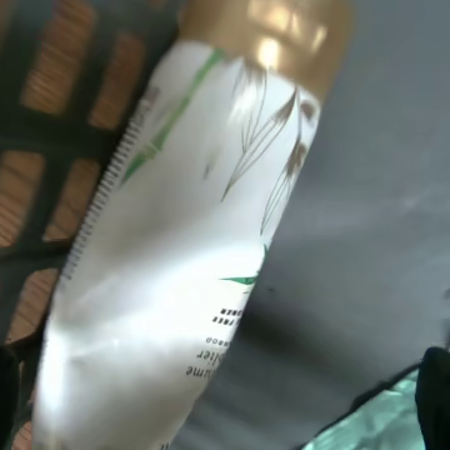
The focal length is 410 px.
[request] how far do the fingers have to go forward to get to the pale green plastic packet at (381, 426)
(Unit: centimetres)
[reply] 2.4cm
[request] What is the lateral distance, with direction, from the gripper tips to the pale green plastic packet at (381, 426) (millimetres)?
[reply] right by 59mm
